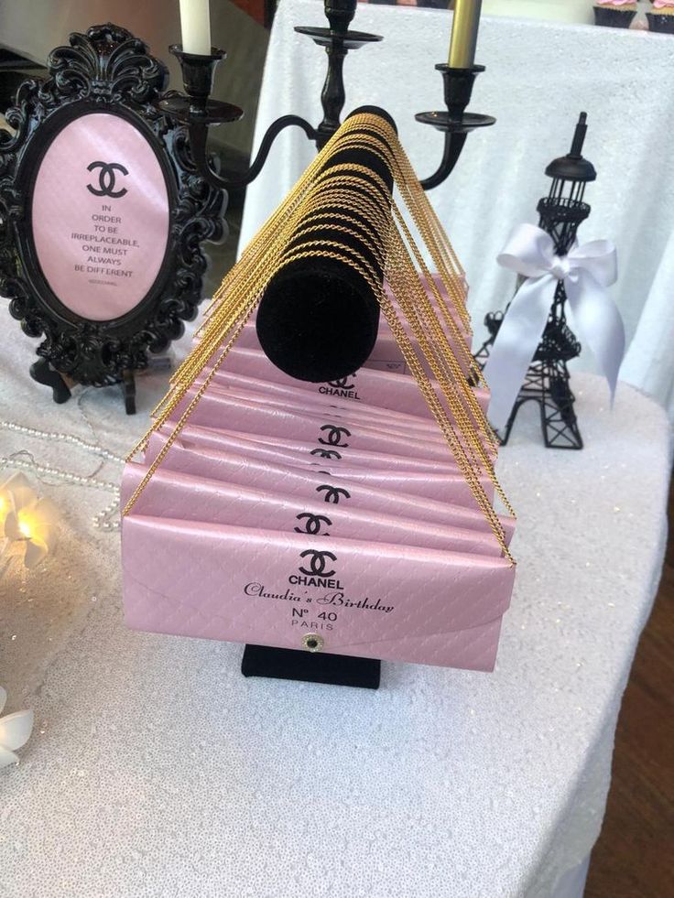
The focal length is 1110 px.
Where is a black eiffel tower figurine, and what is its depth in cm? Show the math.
Position in the image: (558, 329)
Edge pixels: (547, 445), (582, 113)
Span in pixels = sqrt((582 - 547)^2 + (445 - 113)^2) = 334 px
Physical span ≈ 26.6 cm
Distance = focal length * physical span / span in pixels = 1110 * 26.6 / 334 = 88.4 cm
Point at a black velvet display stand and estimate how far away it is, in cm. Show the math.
Position in the image: (323, 349)
Edge pixels: (300, 678), (355, 111)
Span in pixels = sqrt((355 - 300)^2 + (678 - 111)^2) = 570 px
Physical span ≈ 27.1 cm
Distance = focal length * physical span / span in pixels = 1110 * 27.1 / 570 = 52.8 cm
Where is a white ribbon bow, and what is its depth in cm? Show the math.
Position in the image: (538, 307)
Edge pixels: (495, 427), (592, 241)
Span in pixels = sqrt((592 - 495)^2 + (427 - 241)^2) = 210 px
Physical span ≈ 16.1 cm
Distance = focal length * physical span / span in pixels = 1110 * 16.1 / 210 = 85.1 cm
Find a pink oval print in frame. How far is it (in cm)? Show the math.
Position in the image: (100, 217)
Edge pixels: (100, 113), (102, 319)
Span in pixels = sqrt((102 - 100)^2 + (319 - 113)^2) = 206 px
Physical span ≈ 15.0 cm
Distance = focal length * physical span / span in pixels = 1110 * 15.0 / 206 = 80.8 cm
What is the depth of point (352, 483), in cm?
59.1
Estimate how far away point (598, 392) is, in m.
0.991
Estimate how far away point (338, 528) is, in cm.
57.7
